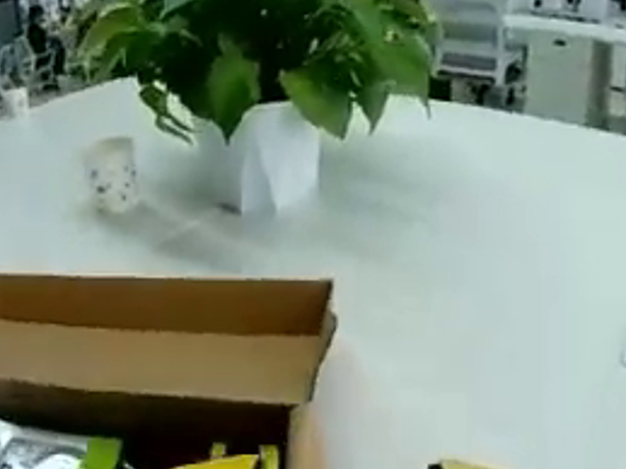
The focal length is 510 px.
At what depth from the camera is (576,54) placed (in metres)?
2.530

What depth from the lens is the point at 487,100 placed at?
316.7 centimetres

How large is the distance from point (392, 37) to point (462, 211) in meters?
0.205

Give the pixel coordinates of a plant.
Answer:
(264, 66)

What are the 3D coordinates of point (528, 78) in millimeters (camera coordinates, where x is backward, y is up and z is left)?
(-2761, 934, -1276)

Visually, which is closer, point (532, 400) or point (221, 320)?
point (532, 400)

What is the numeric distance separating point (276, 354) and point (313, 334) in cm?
5.6

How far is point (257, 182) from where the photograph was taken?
0.557 metres

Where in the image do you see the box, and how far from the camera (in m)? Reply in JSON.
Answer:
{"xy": [66, 342], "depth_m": 0.322}

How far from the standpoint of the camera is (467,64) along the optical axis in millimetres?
2943

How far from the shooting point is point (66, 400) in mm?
219

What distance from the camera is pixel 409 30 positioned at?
19.53 inches

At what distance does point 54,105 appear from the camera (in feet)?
4.426

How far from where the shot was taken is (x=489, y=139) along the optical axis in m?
0.775

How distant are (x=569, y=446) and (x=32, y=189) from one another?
77.6 cm

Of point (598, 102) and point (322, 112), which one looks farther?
point (598, 102)

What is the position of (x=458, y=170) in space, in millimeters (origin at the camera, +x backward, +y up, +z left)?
(-662, 86, -194)

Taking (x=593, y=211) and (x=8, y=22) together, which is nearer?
(x=593, y=211)

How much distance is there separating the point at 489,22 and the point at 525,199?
2.693 meters
